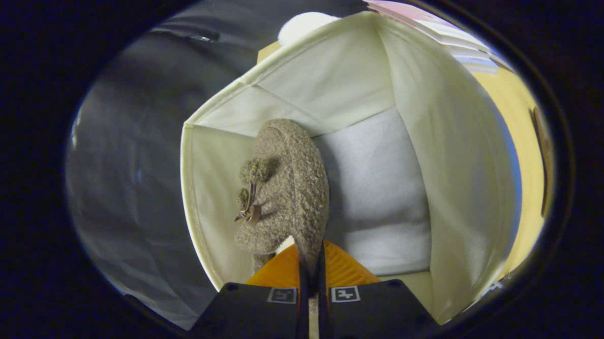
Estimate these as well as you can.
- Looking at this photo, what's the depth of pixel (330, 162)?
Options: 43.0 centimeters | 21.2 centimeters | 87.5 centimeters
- 21.2 centimeters
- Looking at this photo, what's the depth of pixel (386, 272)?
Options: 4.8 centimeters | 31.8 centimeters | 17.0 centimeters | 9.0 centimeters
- 17.0 centimeters
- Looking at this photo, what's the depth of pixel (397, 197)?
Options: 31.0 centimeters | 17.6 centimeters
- 17.6 centimeters
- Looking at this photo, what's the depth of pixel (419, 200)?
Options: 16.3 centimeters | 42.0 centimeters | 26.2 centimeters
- 16.3 centimeters
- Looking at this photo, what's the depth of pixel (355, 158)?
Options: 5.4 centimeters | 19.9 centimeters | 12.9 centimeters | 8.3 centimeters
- 19.9 centimeters
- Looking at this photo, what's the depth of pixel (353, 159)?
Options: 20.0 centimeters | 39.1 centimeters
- 20.0 centimeters
